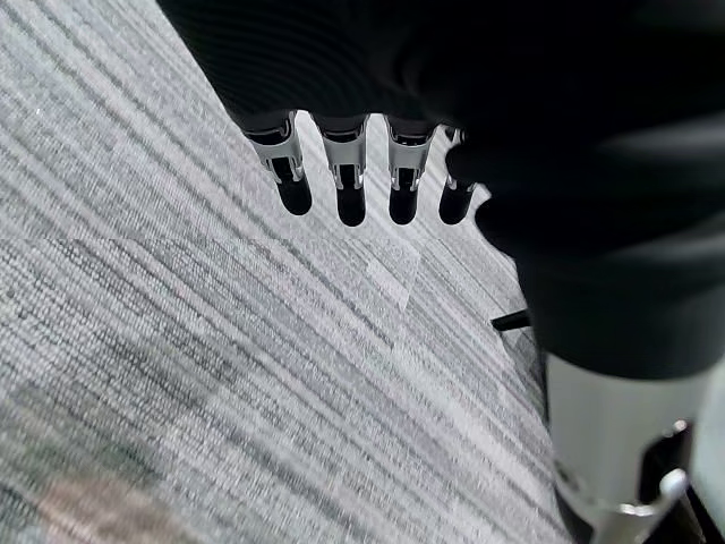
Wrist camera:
Query: The spot at pixel 539,433 from the spot at pixel 426,110, distance in cm? Number only.
Result: 62.6
Query: Camera-to-spot at pixel 223,146 range in cm? Number only.
Result: 36.5
Query: If you measured from the camera, would the spot at pixel 539,433 or the spot at pixel 432,226 be closer?
Result: spot at pixel 539,433
